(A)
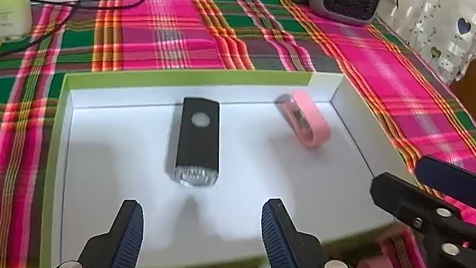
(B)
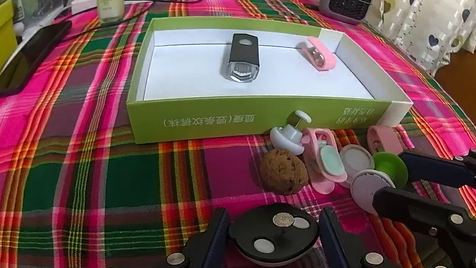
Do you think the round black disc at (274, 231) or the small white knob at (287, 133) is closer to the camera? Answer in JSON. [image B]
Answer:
{"value": "round black disc"}
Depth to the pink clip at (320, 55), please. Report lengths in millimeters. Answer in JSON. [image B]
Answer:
{"value_mm": 251}
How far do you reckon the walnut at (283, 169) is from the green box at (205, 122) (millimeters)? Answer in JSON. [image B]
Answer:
{"value_mm": 57}
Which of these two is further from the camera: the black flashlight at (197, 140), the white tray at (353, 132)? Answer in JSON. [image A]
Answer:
{"value": "white tray"}
